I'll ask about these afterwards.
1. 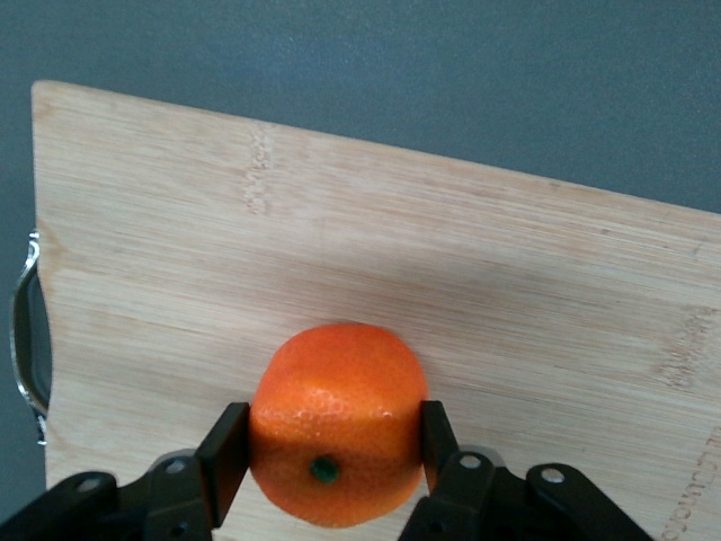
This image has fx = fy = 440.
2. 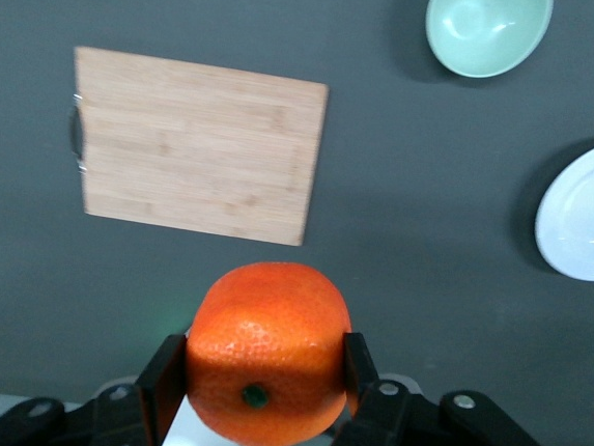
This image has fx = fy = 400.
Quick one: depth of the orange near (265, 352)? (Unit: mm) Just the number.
132
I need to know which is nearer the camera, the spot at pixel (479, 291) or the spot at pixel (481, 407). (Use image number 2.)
spot at pixel (481, 407)
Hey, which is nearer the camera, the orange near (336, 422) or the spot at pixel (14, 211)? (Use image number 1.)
orange near (336, 422)
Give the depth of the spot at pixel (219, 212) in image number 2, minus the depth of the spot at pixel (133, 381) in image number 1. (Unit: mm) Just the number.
398
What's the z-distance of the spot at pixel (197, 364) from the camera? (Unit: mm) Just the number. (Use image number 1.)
195
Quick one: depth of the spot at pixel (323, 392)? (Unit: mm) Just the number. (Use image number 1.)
138
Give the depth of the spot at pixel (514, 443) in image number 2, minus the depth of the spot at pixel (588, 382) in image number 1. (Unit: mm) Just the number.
-93
